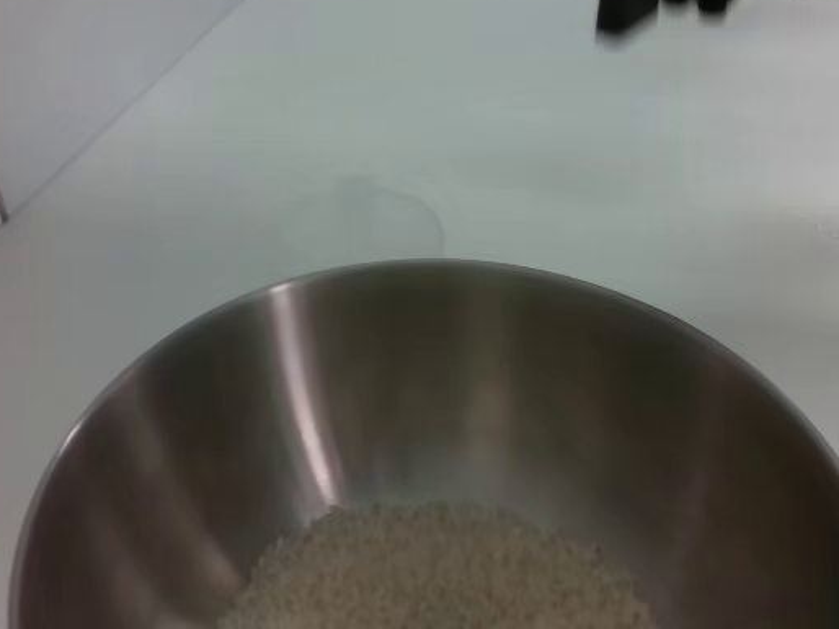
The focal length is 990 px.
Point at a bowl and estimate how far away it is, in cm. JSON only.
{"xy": [448, 450], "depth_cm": 36.4}
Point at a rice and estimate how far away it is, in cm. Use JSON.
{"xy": [448, 574], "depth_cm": 34.5}
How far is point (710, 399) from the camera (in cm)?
30.5
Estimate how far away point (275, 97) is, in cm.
65.3
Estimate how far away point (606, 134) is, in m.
0.575
